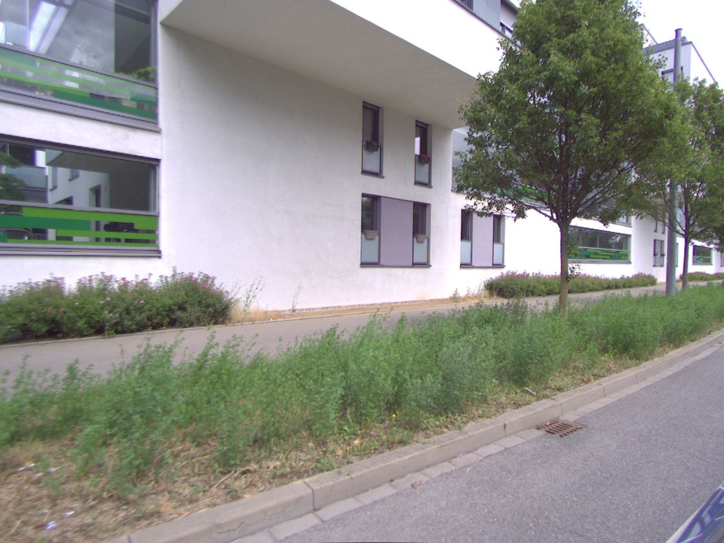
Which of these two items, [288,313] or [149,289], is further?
[288,313]

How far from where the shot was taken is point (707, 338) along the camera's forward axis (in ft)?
27.9

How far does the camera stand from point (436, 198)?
1679cm

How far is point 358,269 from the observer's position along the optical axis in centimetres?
1424

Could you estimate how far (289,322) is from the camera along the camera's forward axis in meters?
10.4

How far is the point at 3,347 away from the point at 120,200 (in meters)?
7.04

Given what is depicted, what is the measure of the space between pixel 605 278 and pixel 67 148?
84.4 feet

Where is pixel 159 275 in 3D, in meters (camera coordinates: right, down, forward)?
(-4.51, 0.09, 10.13)

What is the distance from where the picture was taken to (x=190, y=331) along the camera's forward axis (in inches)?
350

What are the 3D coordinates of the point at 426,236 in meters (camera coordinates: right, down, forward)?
(2.35, -1.22, 16.37)

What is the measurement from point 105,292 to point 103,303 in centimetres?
40

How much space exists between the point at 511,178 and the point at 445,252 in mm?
7765

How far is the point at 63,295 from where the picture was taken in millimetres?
8067

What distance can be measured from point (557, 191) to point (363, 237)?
23.0 feet

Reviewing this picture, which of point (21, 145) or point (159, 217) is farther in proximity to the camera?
point (159, 217)

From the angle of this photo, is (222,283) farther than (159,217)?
Yes

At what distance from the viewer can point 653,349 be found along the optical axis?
7.09 metres

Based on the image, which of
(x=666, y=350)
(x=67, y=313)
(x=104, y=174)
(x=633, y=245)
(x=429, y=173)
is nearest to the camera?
(x=666, y=350)

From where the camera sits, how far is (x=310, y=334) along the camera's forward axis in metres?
9.07

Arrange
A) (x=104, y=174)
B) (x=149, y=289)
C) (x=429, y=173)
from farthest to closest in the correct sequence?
1. (x=429, y=173)
2. (x=104, y=174)
3. (x=149, y=289)

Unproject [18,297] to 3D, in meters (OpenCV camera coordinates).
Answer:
(-5.58, 0.41, 7.46)

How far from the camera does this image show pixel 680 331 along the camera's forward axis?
25.9 ft

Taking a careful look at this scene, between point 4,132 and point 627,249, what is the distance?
116 ft
